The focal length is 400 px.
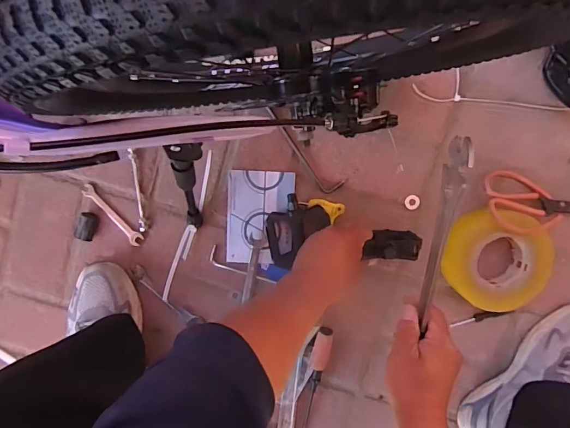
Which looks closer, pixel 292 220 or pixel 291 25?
pixel 291 25

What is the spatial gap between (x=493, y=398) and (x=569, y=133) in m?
0.41

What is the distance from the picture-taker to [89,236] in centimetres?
63.0

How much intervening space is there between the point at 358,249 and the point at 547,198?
0.995 feet

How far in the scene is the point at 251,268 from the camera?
63.3cm

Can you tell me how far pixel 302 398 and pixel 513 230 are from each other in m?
0.41

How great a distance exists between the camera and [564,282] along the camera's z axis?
2.036ft

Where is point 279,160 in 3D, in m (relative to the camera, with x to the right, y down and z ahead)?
(-0.008, -0.081, 0.614)

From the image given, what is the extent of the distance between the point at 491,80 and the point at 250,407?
1.781ft

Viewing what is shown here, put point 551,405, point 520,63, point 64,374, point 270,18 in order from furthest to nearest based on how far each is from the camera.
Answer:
point 520,63 > point 551,405 > point 64,374 > point 270,18

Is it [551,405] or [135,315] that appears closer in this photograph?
[551,405]

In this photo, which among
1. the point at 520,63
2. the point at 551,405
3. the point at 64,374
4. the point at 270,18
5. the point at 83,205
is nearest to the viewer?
the point at 270,18

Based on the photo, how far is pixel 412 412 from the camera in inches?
16.56

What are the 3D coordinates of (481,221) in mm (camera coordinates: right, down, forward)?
(279, 10, 575)

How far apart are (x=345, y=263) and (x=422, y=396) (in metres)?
0.16

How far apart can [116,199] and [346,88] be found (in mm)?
467

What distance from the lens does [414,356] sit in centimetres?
42.8

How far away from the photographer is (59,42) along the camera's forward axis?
0.570 ft

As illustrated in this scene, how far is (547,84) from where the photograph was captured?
0.58 m

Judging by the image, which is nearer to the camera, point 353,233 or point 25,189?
point 353,233

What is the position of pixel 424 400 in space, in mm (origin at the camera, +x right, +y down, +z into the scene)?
(145, 194, 420)

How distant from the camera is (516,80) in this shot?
58.1 centimetres

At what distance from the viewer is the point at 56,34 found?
0.17m
